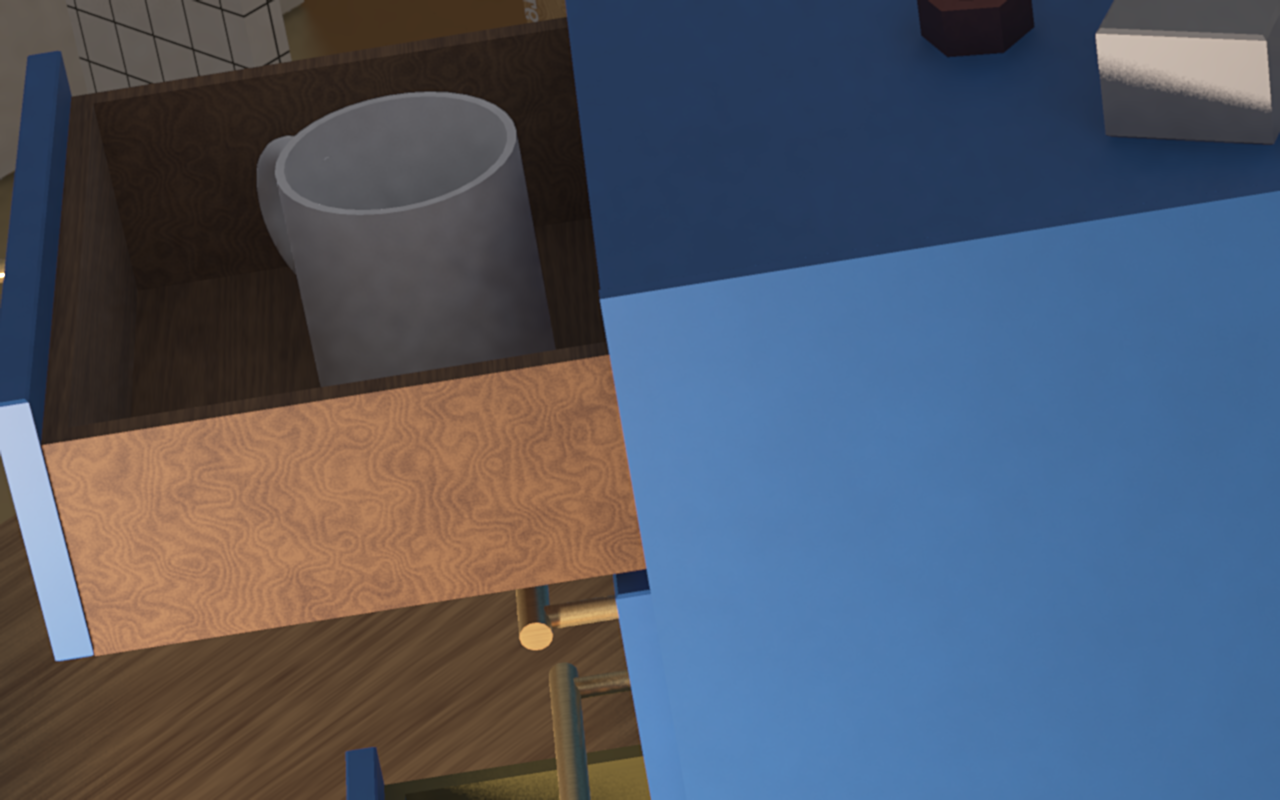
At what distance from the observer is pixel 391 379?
4.406 feet

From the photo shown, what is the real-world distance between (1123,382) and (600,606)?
0.692 ft

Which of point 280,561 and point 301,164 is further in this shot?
point 301,164

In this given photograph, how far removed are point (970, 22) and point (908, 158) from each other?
0.07m

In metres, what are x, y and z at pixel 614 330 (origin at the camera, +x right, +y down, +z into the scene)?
(-0.008, -0.021, 1.320)

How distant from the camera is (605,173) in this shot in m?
1.38

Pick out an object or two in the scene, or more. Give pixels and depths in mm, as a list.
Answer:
- mug (412, 257): 1419 mm

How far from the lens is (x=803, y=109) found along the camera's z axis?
1.40 metres

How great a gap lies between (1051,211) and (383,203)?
273 millimetres

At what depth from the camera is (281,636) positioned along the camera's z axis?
213.3 centimetres

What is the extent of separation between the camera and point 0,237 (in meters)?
4.23

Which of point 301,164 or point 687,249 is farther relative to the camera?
point 301,164

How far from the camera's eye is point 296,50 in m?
4.48

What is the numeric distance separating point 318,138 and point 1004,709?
0.30 meters

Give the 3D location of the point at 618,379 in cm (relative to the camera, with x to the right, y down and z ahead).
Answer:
(-0.7, -0.6, 133.0)

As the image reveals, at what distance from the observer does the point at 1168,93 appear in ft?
4.38

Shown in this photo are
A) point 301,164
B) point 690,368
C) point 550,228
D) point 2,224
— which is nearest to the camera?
point 690,368

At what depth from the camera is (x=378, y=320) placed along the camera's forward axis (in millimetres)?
1433
